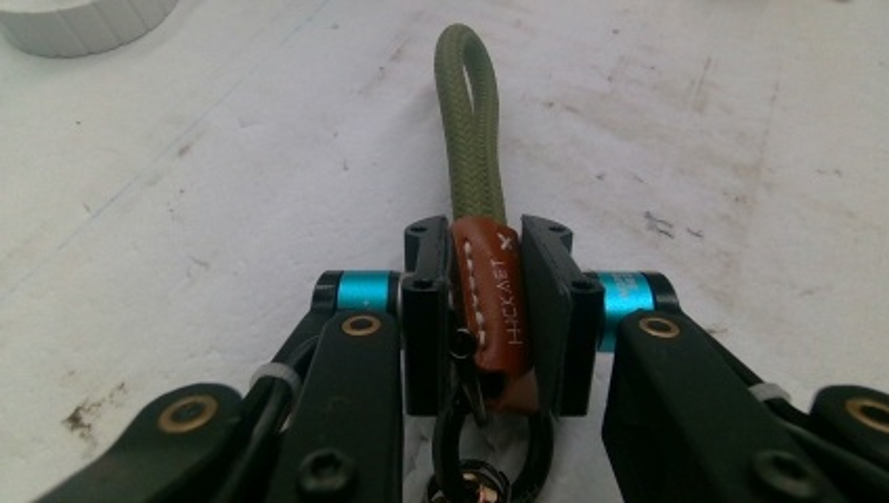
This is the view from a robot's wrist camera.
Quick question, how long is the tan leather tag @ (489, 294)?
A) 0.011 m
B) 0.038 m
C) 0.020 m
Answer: B)
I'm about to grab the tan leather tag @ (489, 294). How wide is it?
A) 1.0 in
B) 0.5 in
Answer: B)
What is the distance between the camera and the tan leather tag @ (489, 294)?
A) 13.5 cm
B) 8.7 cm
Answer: B)
